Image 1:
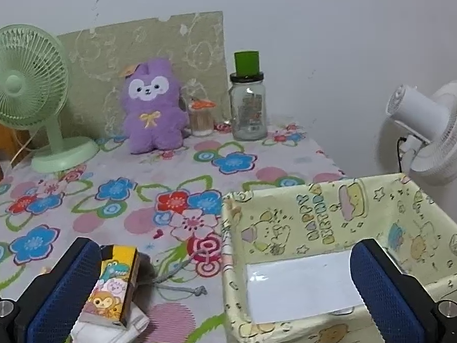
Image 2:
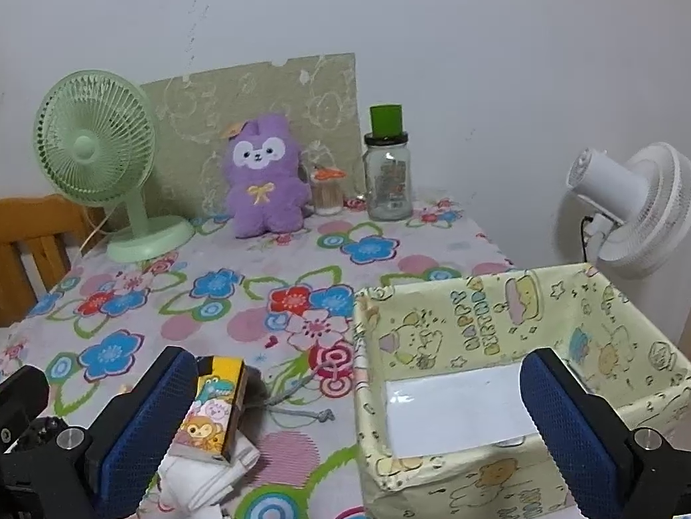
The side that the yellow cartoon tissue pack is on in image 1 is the left.
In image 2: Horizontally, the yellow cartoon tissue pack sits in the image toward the left.
